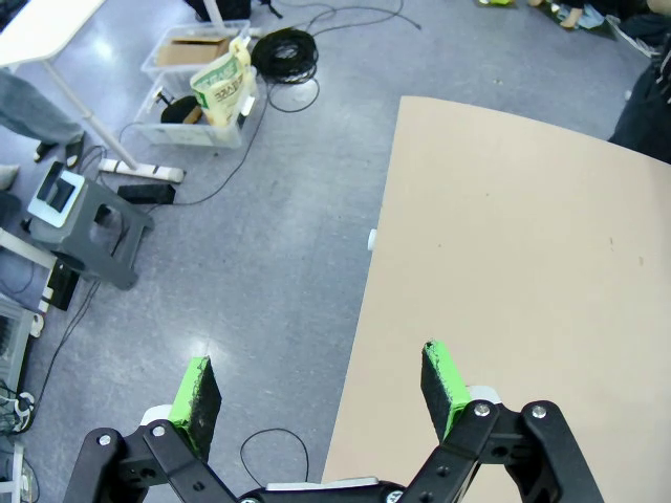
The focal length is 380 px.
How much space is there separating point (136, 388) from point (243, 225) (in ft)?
2.576

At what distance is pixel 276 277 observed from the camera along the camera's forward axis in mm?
1382

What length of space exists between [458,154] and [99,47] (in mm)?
2761

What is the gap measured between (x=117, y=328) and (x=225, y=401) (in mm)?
577

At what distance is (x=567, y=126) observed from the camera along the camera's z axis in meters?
1.473

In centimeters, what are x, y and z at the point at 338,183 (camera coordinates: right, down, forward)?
(1.1, -28.8, 148.1)

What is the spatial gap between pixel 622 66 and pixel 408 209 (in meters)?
2.276

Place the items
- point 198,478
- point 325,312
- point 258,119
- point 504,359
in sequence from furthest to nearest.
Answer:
point 258,119, point 325,312, point 504,359, point 198,478

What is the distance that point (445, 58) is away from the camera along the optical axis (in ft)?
5.469

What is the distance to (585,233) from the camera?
1.384 ft

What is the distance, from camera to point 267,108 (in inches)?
64.98

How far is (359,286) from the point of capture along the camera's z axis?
1.336m

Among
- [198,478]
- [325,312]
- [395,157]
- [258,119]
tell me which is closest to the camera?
[198,478]

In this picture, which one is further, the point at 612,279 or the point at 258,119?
the point at 258,119

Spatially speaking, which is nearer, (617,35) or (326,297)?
(326,297)

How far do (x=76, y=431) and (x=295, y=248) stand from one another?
126.4 centimetres

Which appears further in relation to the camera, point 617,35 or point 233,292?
point 617,35

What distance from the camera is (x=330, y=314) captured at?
1313mm

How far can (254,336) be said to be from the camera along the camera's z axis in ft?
4.325

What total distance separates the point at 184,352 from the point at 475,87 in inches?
67.37

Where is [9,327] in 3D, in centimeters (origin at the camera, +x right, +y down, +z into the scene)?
(-154.9, 33.6, 130.9)

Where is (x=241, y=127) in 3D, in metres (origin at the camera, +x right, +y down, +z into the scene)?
(-0.425, -0.588, 1.623)

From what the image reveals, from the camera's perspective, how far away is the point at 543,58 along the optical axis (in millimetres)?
1634
